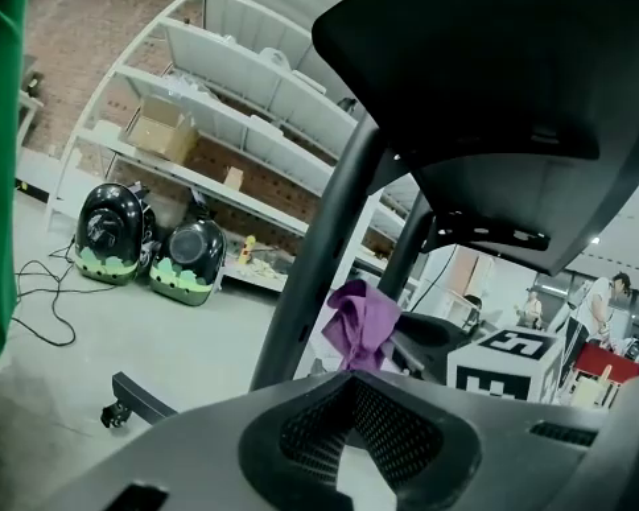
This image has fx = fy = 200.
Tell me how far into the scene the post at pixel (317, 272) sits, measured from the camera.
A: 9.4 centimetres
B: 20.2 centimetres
B
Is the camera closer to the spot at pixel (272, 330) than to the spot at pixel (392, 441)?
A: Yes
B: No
B
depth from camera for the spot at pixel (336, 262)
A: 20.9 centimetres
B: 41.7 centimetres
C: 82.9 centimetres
A
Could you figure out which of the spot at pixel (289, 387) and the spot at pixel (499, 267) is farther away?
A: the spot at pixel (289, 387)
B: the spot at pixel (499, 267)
B
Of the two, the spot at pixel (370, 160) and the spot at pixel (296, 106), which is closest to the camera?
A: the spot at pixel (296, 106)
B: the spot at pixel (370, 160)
B
